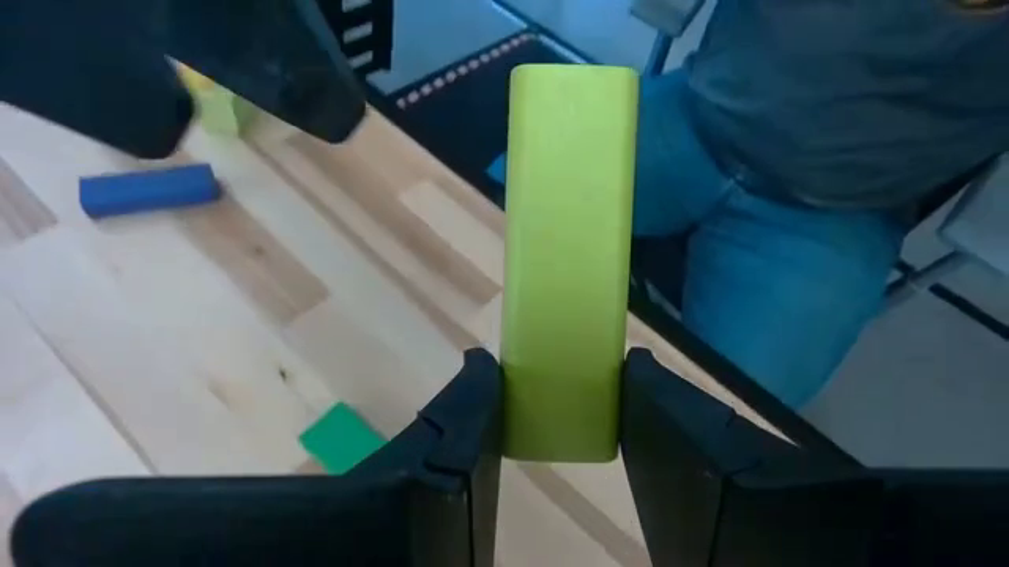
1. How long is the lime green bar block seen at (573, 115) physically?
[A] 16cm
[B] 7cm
[B]
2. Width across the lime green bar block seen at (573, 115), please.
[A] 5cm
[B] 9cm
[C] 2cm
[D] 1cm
[C]
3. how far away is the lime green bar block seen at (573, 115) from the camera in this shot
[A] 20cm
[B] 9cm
[B]
